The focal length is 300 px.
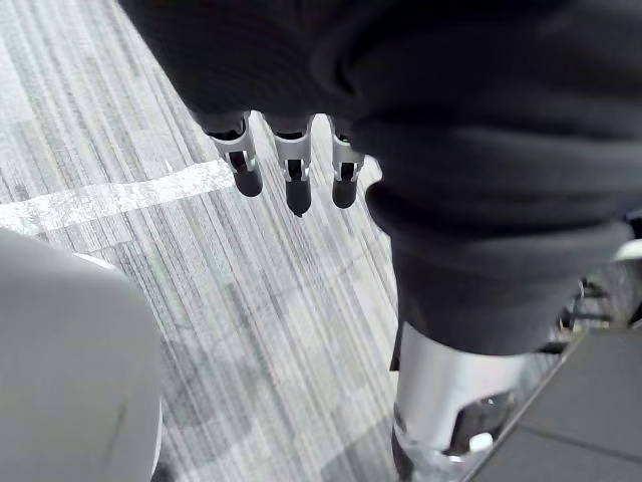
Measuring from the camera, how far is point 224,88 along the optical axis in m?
0.07

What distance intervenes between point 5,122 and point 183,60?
63.6cm

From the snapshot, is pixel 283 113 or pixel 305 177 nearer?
pixel 283 113

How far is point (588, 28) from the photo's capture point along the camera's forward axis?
3.4 cm

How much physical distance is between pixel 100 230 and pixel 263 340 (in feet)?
1.15

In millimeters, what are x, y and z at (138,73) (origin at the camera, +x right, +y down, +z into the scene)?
(-348, -322, 555)

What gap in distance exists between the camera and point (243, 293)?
61.1cm

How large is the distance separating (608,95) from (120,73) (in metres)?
0.71

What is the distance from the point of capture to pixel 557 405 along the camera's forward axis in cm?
47.4

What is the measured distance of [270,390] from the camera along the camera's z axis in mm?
622

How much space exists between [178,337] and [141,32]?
573 millimetres

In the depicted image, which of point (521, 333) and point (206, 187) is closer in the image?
point (521, 333)

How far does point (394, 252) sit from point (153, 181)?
1.971ft

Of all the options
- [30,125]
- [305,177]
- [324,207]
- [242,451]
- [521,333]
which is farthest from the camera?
[324,207]

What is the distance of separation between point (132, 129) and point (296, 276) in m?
0.41

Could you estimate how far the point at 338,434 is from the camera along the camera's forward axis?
2.257 ft

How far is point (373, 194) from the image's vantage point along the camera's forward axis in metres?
0.07

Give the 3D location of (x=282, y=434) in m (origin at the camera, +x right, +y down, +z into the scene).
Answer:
(-0.097, 0.378, 0.626)

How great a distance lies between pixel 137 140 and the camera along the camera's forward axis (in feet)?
1.79

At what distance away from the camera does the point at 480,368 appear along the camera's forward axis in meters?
0.08

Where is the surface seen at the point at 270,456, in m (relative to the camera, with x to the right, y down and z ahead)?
(-0.118, 0.412, 0.609)

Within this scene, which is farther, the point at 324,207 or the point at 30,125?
the point at 324,207

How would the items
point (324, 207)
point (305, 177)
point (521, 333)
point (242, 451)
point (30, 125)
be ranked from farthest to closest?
point (324, 207)
point (242, 451)
point (30, 125)
point (305, 177)
point (521, 333)
